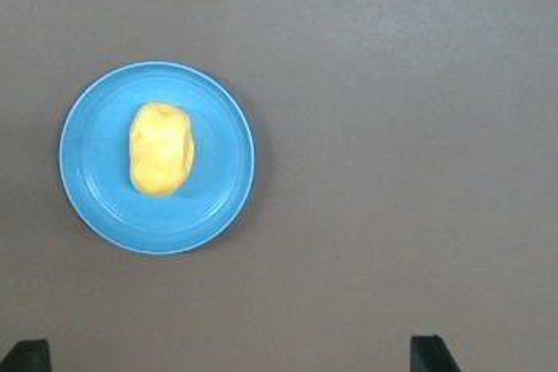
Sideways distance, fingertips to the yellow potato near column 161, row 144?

0.091 metres left.

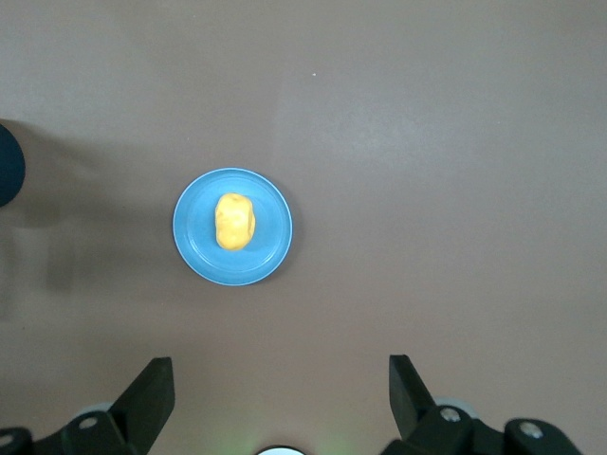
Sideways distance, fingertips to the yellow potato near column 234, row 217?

0.097 metres left.

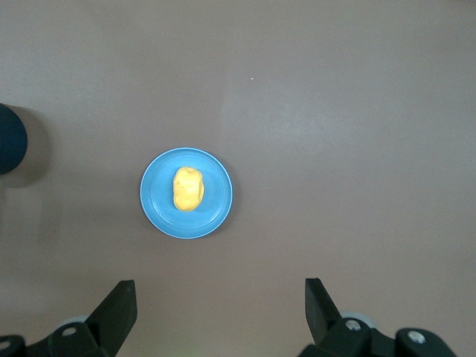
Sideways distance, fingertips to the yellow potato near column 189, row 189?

0.088 metres left.

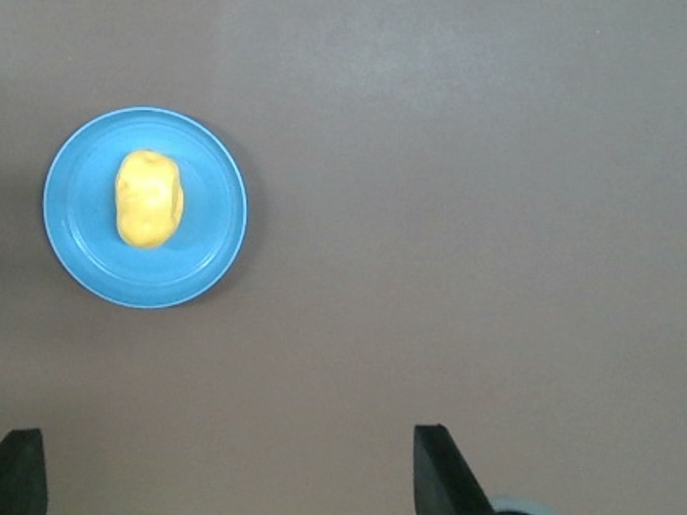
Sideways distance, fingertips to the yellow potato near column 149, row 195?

0.097 metres left.

